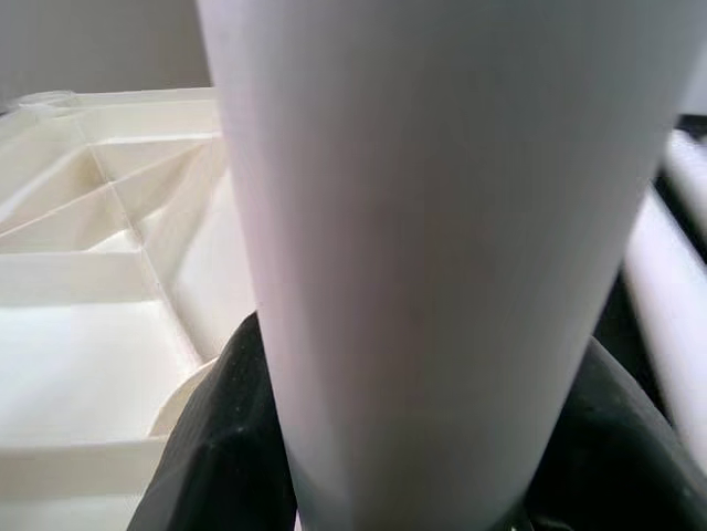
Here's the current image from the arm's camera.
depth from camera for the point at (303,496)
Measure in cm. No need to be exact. 6 cm
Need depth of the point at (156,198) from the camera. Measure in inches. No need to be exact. 10 in
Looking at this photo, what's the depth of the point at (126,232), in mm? 236 mm
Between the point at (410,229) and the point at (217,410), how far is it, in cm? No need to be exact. 4 cm
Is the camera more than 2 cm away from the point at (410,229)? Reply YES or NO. YES
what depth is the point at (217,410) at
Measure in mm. 58 mm
